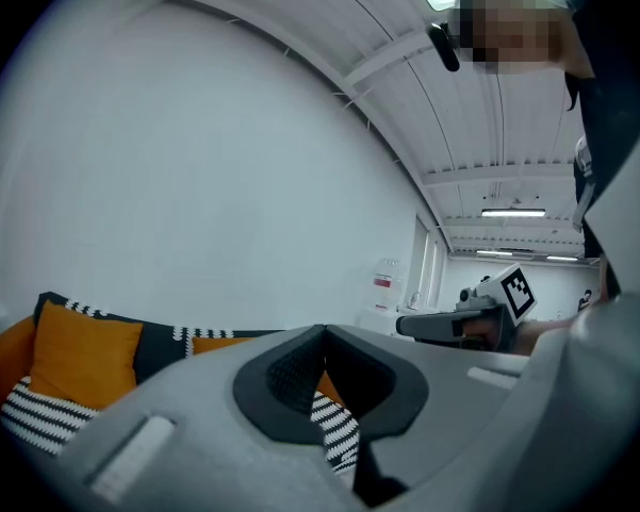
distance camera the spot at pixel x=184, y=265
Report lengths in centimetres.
66.7 centimeters
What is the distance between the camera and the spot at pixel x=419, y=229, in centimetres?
329.2 centimeters
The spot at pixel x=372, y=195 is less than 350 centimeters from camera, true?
Yes
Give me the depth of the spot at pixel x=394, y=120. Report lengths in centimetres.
153.7 centimeters
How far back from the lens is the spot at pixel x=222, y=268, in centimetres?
79.0 centimeters
